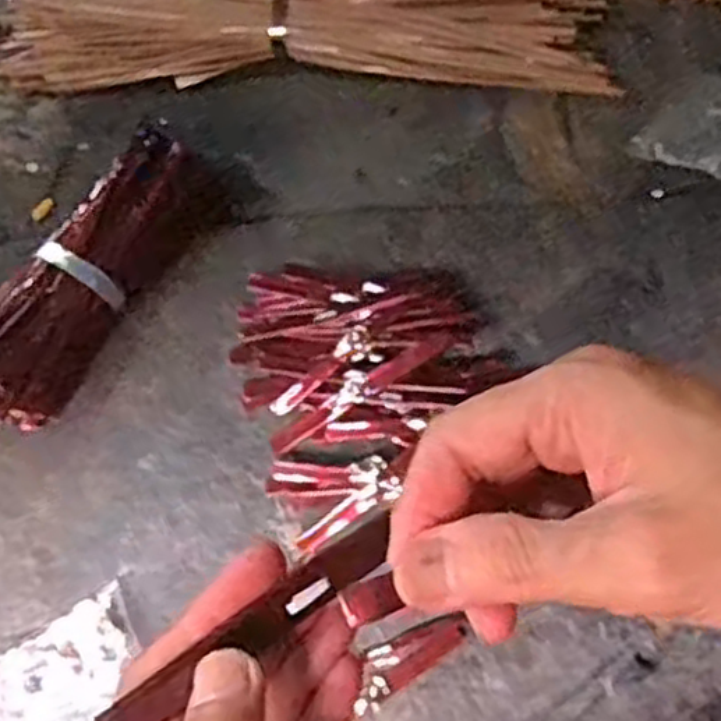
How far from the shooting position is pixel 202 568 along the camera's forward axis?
0.679m

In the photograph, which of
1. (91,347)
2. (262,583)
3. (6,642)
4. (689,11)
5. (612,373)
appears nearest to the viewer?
(612,373)

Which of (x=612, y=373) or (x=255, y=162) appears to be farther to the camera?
(x=255, y=162)

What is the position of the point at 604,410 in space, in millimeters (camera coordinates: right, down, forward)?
(62, 13, 257)

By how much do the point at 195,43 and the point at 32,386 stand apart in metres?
0.334

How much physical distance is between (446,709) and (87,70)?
1.982ft

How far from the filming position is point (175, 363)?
29.35 inches

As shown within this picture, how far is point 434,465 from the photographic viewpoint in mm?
275

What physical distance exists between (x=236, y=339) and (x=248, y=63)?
0.872ft

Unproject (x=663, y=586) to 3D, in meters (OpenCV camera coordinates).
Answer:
(0.072, 0.054, 0.242)

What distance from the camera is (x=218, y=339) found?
2.451 feet

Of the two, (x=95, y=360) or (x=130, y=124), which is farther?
(x=130, y=124)

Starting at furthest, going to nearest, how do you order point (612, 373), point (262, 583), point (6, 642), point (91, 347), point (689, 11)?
point (689, 11)
point (91, 347)
point (6, 642)
point (262, 583)
point (612, 373)

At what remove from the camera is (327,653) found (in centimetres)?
29.1

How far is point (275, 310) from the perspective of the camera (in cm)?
71.8

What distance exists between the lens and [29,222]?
2.746ft

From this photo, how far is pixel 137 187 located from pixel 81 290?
0.102 metres

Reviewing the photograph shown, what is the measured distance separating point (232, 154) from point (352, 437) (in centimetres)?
27.4

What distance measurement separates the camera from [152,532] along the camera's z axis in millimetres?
699

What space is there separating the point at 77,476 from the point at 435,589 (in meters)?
0.517

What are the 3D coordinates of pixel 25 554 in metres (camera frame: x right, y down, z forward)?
(-0.234, 0.135, 0.701)

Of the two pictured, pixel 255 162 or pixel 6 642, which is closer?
pixel 6 642

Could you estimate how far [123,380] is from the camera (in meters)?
0.746
